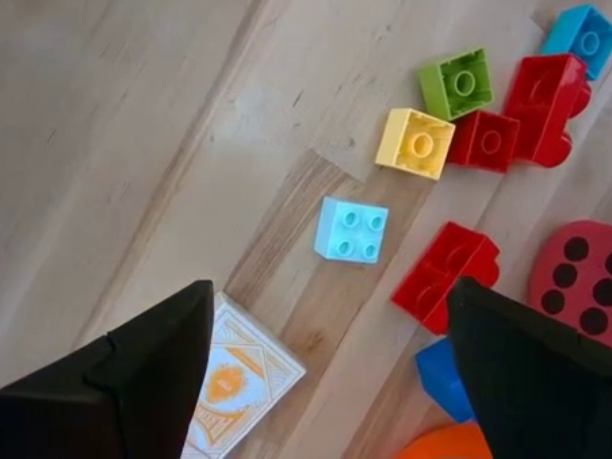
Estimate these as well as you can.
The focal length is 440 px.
Question: With the camera looking straight north, which compass direction, east or west, leads from the light blue block seen at 352,229 toward the white picture card seen at 238,386?
A. east
B. west
Answer: B.

Question: If the image were rotated 180 degrees, which side of the light blue block seen at 352,229 would the white picture card seen at 238,386 be on, right or left?
A. right
B. left
Answer: A.

